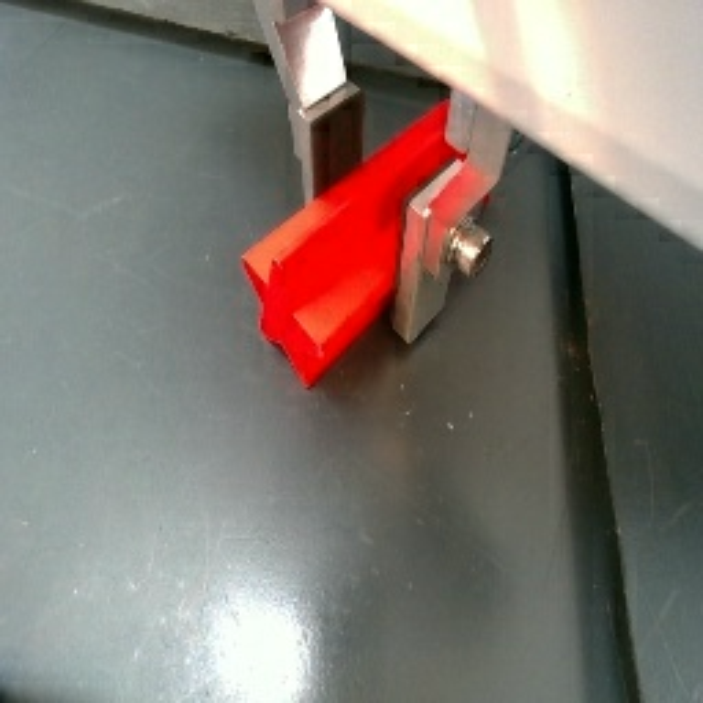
Prompt: How far does the spot at pixel x=212, y=330 lie from the point of view of this shot?
Response: Around 0.140 metres

Prompt: Say the depth of the spot at pixel x=591, y=94.
Response: Around 0.063 metres

Prompt: Using depth, how far is the spot at pixel x=212, y=330 from the spot at pixel x=64, y=70?
Response: Around 0.144 metres

Prompt: How far is it from the spot at pixel x=358, y=64 over to the spot at pixel x=545, y=39?
Response: Around 0.158 metres

Prompt: Camera-wise, the spot at pixel x=545, y=39 or the spot at pixel x=64, y=70, which is closer?
Response: The spot at pixel x=545, y=39

